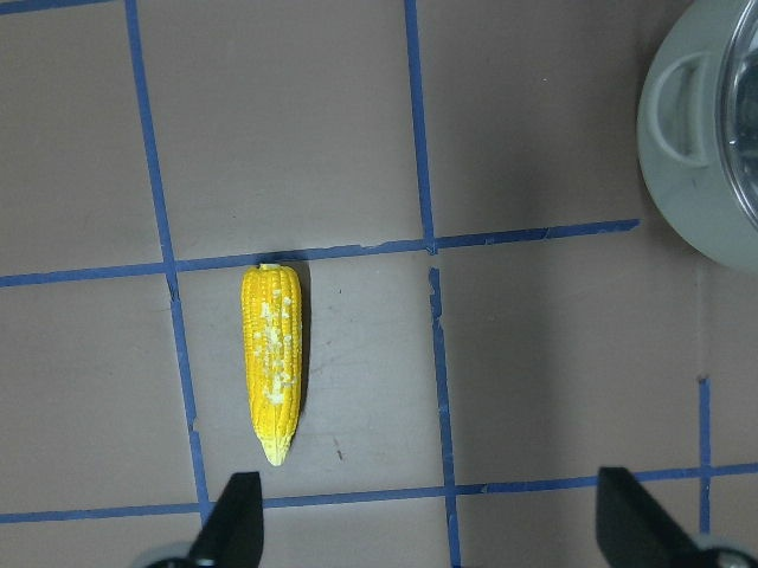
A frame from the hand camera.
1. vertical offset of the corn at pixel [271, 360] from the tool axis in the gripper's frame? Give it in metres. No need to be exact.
0.04 down
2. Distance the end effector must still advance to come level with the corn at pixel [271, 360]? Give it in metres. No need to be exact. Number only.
0.30
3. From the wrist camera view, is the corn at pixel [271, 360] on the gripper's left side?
Yep.
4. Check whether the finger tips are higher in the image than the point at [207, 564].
Yep.
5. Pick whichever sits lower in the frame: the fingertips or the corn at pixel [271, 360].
The fingertips.
